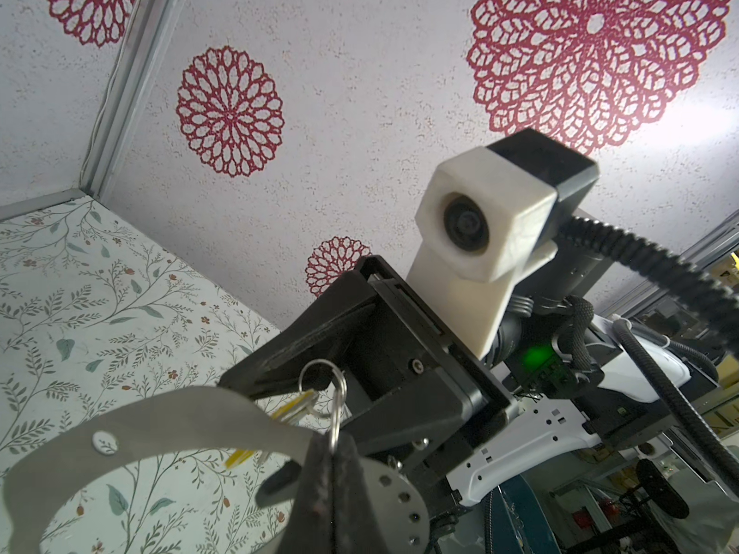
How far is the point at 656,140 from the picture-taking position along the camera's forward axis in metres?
0.616

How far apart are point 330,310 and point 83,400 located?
39.3cm

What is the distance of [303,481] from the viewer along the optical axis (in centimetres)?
7.3

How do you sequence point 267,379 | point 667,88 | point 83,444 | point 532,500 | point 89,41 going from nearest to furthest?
point 83,444 → point 267,379 → point 89,41 → point 667,88 → point 532,500

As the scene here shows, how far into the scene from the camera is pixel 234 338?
0.565 metres

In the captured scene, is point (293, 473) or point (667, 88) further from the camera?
point (667, 88)

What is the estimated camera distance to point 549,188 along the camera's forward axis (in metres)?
0.098

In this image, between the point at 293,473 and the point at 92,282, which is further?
the point at 92,282

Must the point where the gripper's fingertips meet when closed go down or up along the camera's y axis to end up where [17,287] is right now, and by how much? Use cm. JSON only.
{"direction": "up", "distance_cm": 3.7}

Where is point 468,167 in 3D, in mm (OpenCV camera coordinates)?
(32, -34, 108)

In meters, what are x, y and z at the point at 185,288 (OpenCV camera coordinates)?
(-0.356, 0.021, 0.560)

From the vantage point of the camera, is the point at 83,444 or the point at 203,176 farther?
the point at 203,176

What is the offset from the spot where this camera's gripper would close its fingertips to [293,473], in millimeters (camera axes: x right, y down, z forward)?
(-13, 11, 7)

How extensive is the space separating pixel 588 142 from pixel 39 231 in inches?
36.92

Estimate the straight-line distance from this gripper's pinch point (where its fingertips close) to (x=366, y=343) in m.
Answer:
0.075

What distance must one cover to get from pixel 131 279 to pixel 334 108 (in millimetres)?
459

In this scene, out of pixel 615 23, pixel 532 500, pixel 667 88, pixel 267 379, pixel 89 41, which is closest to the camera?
pixel 267 379

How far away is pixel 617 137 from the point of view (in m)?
0.611

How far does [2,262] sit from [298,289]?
1.590ft

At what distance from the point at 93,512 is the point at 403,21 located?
73.9cm

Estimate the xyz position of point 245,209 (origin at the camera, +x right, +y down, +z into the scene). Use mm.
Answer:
(-268, -135, 637)

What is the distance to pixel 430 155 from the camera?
607mm

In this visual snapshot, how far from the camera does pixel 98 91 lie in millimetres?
489

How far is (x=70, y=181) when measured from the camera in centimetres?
53.7

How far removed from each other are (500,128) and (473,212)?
57.4cm

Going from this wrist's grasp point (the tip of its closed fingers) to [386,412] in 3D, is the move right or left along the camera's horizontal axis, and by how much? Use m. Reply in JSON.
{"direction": "right", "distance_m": 0.019}

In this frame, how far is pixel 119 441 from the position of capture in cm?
8.8
